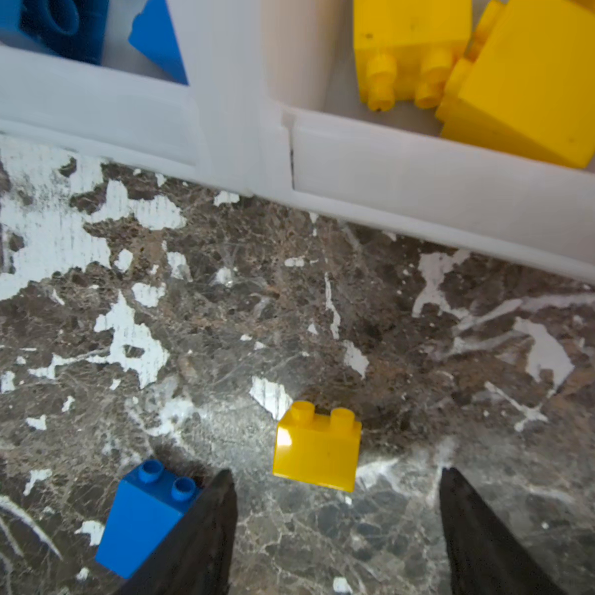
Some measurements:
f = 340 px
<question>Turned upside down by a half turn, would the image show the blue lego seen at (155, 497) in its left half?</question>
<answer>No.</answer>
<question>To keep a tool well away from the yellow brick seen at (532, 102), on which side of the blue brick seen at (151, 38) should it wait, right or left in the image?</question>
<answer>Left.</answer>
<question>If the yellow lego seen at (317, 441) and the blue lego seen at (155, 497) swapped places, which way would the blue lego seen at (155, 497) have to move across the image, right or left?</question>
<answer>Right.</answer>
<question>If someone said the blue lego seen at (155, 497) is nearer the camera than the yellow brick seen at (532, 102), would they be right or wrong?</question>
<answer>Wrong.</answer>
<question>In a mirrored copy of this image, which would be further right, the yellow lego seen at (317, 441) or the yellow brick seen at (532, 102)?</question>
<answer>The yellow lego.</answer>
